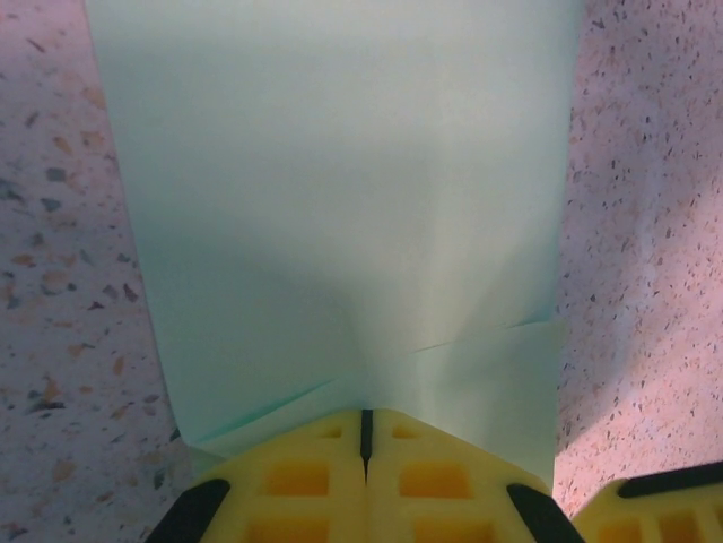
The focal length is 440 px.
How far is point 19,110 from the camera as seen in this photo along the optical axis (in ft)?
0.18

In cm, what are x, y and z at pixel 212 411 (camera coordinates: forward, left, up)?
(7.6, 2.6, -2.4)

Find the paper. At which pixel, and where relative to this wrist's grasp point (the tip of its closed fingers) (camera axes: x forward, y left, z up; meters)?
[339,170], offset (-0.013, 0.005, 0.053)

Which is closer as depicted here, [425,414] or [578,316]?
[425,414]

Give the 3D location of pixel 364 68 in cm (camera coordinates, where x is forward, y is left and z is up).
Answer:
(7.9, -0.1, 3.6)

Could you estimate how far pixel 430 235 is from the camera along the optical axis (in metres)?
0.10

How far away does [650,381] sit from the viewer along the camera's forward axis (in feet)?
0.56

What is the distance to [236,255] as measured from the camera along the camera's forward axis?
7.3cm

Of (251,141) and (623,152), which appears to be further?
(623,152)

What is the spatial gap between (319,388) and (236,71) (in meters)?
0.06

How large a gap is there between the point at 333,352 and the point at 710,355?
201 millimetres

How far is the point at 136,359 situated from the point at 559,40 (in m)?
0.11

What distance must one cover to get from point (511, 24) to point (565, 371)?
0.10 m

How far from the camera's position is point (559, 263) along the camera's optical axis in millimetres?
122

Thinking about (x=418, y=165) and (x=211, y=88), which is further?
(x=418, y=165)

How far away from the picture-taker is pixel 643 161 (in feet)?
0.45

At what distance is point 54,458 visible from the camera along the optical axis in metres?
0.06

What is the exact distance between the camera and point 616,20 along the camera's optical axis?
115 mm
